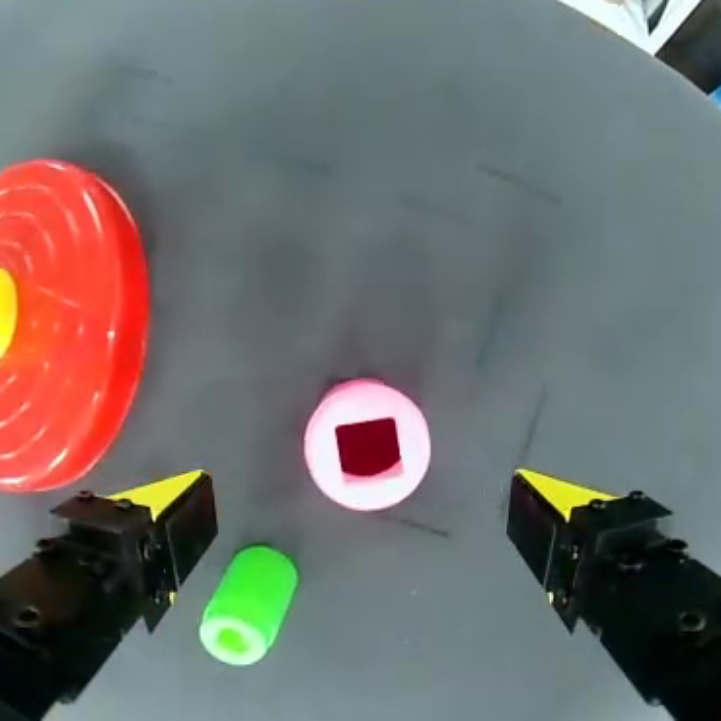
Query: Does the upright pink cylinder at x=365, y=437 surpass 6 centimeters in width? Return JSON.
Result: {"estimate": false}
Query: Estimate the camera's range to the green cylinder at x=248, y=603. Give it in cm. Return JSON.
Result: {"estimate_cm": 11.1}
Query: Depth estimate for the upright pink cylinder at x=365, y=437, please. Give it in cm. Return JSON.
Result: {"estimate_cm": 11.1}
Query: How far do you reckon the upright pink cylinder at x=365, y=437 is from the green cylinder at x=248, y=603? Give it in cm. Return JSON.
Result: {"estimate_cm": 7.3}
